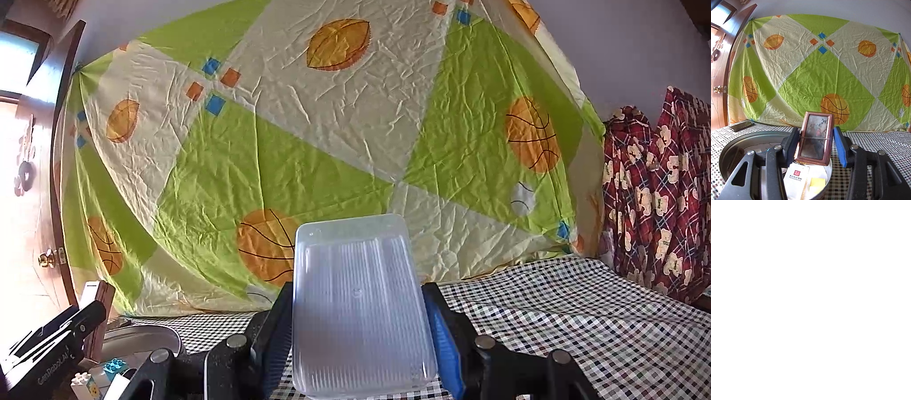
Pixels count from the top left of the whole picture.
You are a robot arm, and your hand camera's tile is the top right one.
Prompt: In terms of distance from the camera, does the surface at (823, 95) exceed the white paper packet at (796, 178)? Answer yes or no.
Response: yes

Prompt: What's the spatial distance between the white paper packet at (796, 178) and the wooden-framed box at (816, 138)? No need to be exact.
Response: ~4 inches

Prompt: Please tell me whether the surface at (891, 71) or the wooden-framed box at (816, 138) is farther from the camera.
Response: the surface at (891, 71)

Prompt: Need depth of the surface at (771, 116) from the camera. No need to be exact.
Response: ~20 inches

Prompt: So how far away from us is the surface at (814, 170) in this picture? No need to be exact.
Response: ~8 inches

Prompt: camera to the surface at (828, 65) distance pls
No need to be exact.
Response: ~18 inches

